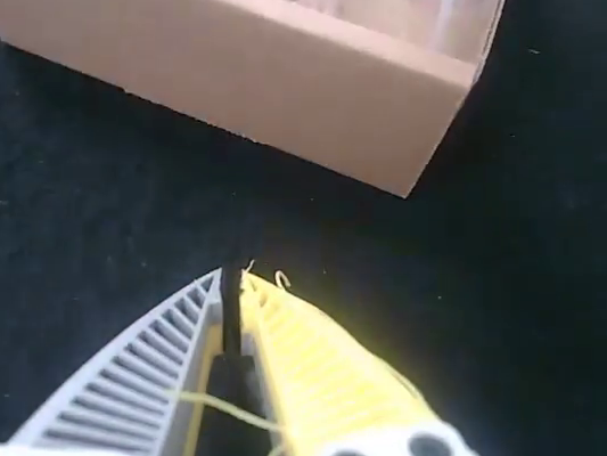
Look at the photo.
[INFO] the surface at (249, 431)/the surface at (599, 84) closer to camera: the surface at (249, 431)
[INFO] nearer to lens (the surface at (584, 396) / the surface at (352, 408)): the surface at (352, 408)
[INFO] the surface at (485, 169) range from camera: 19.6 centimetres
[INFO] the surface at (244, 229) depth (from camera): 17.2 centimetres
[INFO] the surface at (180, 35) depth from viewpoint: 15.6 centimetres
